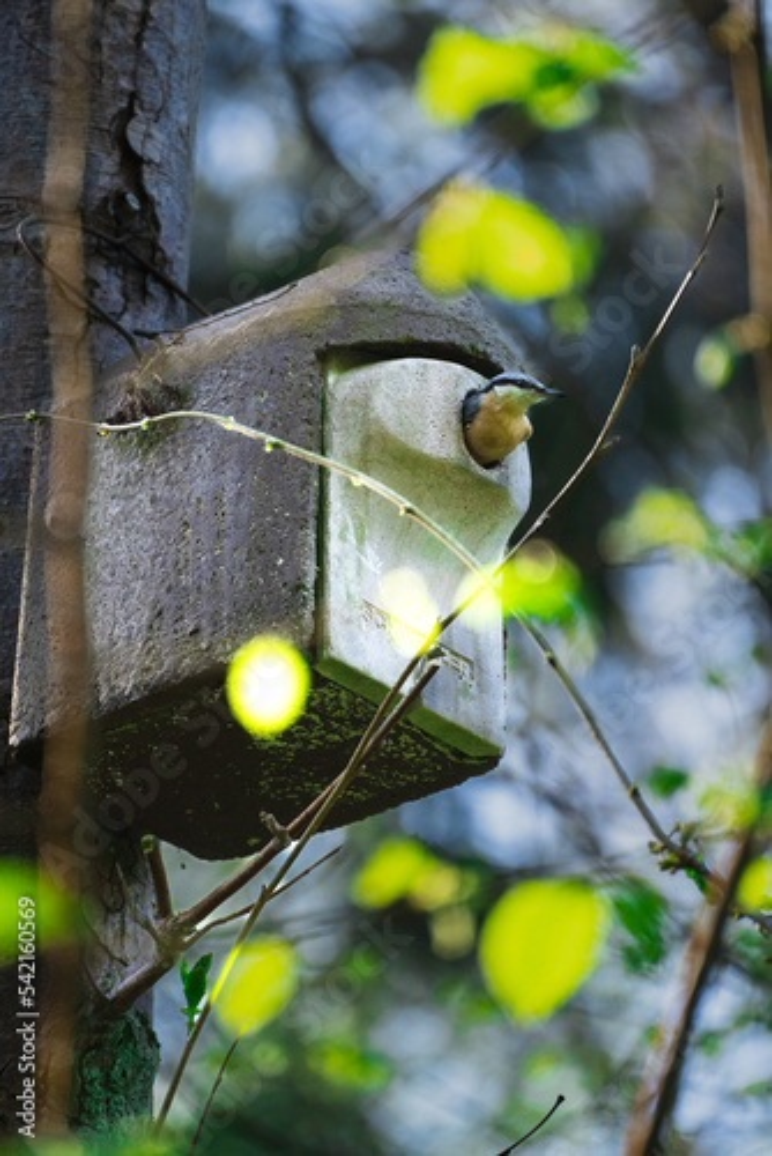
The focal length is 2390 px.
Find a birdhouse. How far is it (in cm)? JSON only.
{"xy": [290, 560], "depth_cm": 95.4}
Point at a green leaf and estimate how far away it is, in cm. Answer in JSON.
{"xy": [493, 246], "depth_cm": 92.2}
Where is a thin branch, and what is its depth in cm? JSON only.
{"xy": [294, 854], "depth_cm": 85.5}
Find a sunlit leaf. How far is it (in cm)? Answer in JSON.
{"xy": [516, 72], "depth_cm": 86.8}
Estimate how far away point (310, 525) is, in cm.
95.9
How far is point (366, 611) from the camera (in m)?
0.966
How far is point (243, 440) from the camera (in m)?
0.988
